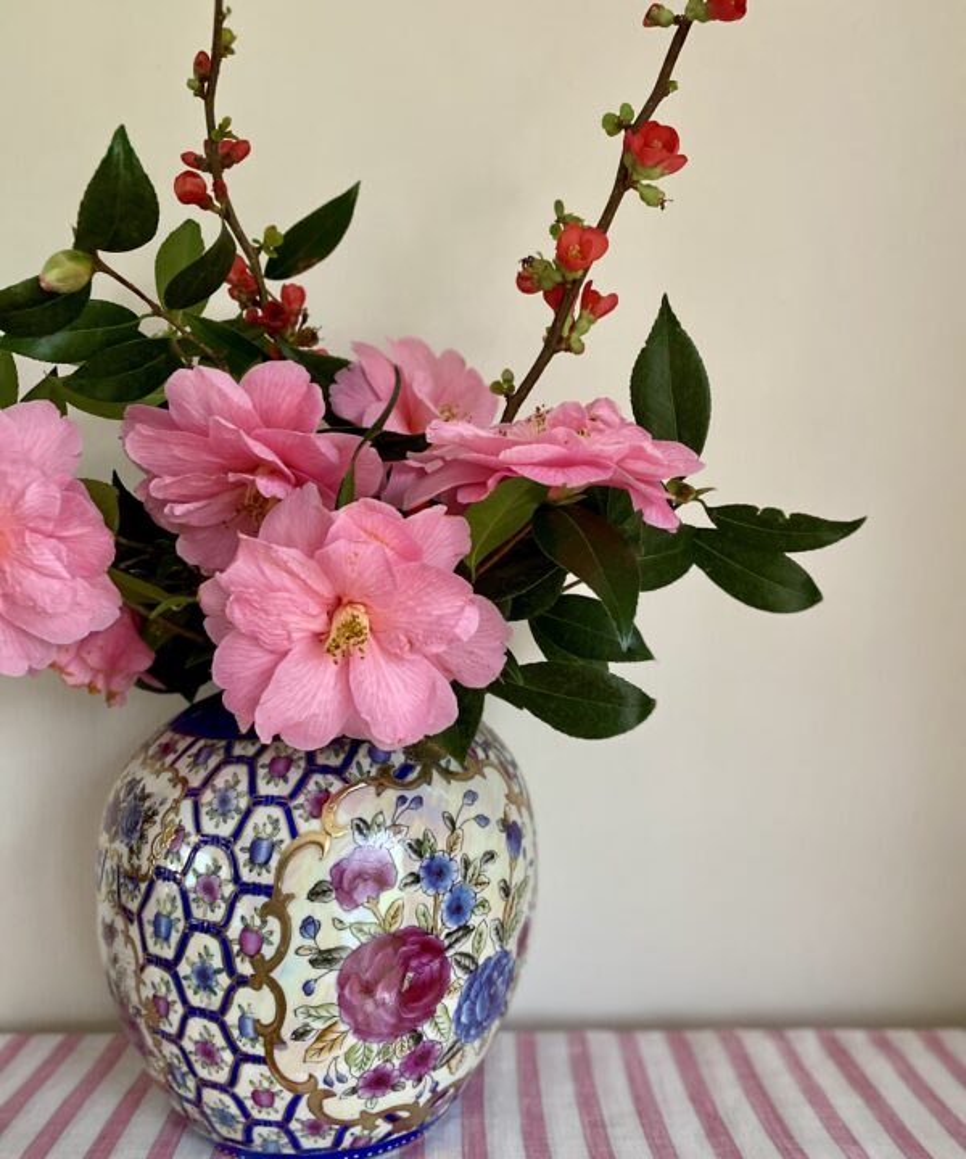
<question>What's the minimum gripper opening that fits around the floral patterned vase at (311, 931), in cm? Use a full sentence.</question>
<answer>The real width of the floral patterned vase at (311, 931) is roughly 18.1 cm.</answer>
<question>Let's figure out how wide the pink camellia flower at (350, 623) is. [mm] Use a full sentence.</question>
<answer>Width-wise, the pink camellia flower at (350, 623) comes in at 108 mm.</answer>
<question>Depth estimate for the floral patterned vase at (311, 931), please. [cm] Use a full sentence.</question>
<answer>The camera sees the floral patterned vase at (311, 931) at a depth of 69.2 cm.</answer>
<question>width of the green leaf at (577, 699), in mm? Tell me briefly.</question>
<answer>The green leaf at (577, 699) is approximately 29 mm in width.</answer>
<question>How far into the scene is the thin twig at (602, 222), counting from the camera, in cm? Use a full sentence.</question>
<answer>From where the picture was taken, the thin twig at (602, 222) is about 69.6 cm away.</answer>
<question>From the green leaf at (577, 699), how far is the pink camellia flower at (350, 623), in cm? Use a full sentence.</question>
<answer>The vector from the green leaf at (577, 699) to the pink camellia flower at (350, 623) has a length of 11.3 cm.</answer>
